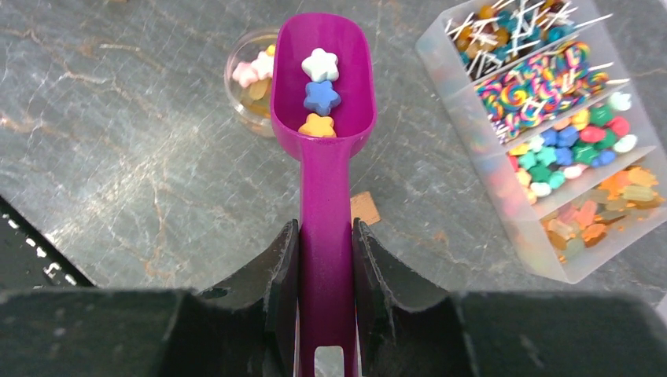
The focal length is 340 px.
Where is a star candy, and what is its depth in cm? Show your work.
Pixel: (318, 64)
Edge pixels: (301, 66), (336, 64)
Size in the image = √((336 - 301)² + (66 - 64)²) = 35 px
Actual size ≈ 2.3 cm
Distance = focal length · actual size / size in the image = 340 · 2.3 / 35 = 22.3 cm
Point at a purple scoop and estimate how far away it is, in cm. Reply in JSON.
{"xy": [311, 31], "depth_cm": 22.7}
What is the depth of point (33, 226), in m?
0.293
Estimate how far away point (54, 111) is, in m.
0.301
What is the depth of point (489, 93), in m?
0.350
